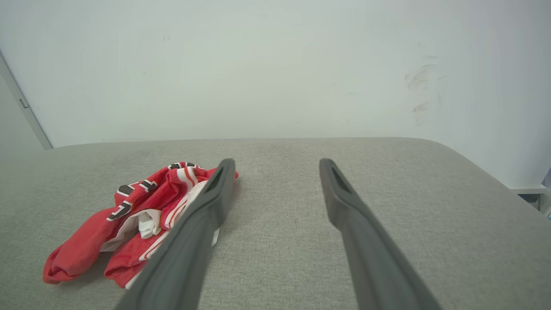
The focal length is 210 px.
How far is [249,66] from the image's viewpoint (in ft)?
2.071

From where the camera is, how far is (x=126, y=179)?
1.222 ft

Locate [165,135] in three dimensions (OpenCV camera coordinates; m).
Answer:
(-0.404, -0.064, 0.767)

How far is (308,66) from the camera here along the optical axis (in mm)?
615

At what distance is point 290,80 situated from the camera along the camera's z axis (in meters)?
0.637

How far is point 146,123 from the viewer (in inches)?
29.63

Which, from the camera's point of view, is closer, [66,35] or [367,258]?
[367,258]

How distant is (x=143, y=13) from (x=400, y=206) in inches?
31.39

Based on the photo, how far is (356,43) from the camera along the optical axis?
57.7 centimetres

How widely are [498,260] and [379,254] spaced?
0.893 feet

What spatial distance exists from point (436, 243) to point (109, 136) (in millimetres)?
1014

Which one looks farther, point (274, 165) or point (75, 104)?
point (75, 104)

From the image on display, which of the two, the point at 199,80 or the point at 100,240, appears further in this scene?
the point at 199,80

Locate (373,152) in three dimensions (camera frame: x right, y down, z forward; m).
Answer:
(0.202, 0.000, 0.430)

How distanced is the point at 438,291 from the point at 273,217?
18.5 cm

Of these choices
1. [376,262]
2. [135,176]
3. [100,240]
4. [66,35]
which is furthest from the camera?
[66,35]

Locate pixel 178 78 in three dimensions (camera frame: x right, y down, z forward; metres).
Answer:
(-0.309, -0.239, 0.669)

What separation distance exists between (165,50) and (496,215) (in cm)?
83.3

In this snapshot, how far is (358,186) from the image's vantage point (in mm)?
328

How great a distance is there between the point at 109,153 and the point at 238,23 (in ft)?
1.566

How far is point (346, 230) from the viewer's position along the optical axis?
0.077 metres

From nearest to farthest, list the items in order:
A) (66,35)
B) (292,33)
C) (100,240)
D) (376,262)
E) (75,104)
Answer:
(376,262), (100,240), (292,33), (66,35), (75,104)

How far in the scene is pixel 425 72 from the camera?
59.1cm
